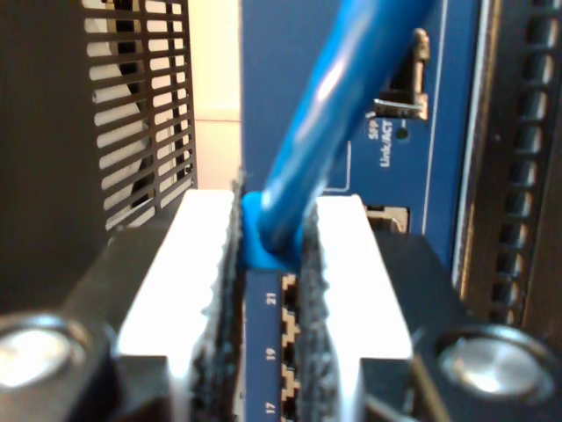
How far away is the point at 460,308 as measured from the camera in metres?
0.072

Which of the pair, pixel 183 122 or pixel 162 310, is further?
pixel 183 122

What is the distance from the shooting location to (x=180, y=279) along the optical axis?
0.257ft

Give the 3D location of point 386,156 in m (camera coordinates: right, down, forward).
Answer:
(0.020, -0.011, 0.108)

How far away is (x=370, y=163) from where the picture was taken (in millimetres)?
110

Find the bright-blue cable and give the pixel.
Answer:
(333, 114)

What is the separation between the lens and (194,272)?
80mm

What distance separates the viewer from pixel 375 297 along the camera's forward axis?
0.075 m

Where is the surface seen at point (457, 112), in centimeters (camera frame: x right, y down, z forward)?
(3.2, -1.8, 10.3)

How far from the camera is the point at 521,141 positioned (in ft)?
0.304

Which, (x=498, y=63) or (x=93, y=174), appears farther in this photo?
(x=93, y=174)

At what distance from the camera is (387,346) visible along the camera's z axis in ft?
0.213

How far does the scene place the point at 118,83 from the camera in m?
0.375

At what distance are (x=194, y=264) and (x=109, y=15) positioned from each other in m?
0.323

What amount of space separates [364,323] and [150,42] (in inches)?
15.83

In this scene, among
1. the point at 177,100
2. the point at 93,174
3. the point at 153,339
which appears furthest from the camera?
the point at 177,100

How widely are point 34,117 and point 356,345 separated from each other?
0.921ft
